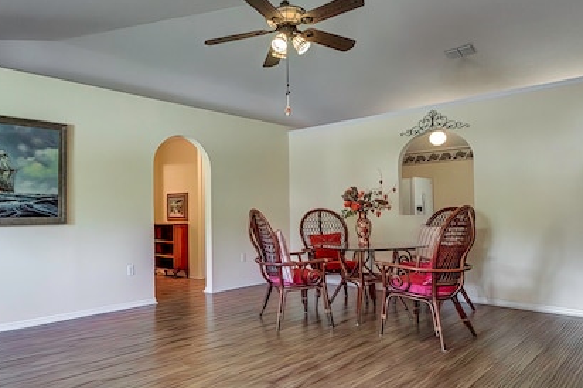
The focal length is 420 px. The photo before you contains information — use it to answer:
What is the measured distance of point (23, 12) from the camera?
11.8ft

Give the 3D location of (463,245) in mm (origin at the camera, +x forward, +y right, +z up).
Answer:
(3975, 1476, -459)

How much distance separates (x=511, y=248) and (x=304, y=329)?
293cm

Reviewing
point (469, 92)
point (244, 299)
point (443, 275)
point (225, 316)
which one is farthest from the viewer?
point (469, 92)

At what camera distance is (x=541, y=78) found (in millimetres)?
6369

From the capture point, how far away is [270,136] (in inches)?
284

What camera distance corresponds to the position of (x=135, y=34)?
5.00 metres

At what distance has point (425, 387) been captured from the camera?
2935 millimetres

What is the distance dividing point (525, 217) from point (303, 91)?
3775 millimetres

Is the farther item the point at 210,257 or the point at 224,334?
the point at 210,257

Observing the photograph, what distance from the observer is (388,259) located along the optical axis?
6.26 meters

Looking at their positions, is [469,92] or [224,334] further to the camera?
[469,92]

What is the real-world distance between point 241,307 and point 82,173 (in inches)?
98.6

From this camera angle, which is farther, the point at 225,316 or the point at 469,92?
the point at 469,92

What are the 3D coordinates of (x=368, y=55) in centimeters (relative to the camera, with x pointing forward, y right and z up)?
(638, 107, 199)

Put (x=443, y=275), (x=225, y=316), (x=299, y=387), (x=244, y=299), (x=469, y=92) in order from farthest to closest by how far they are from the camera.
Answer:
(x=469, y=92) → (x=244, y=299) → (x=225, y=316) → (x=443, y=275) → (x=299, y=387)

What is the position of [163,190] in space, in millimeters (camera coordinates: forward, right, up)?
(8021, -2536, 67)

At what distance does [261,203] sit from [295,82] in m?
2.07

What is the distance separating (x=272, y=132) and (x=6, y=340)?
496 cm

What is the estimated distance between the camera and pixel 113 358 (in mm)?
3241

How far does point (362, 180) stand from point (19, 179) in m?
4.72

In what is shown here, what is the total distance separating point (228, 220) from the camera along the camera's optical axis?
252 inches

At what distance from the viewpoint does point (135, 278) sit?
5.11 m
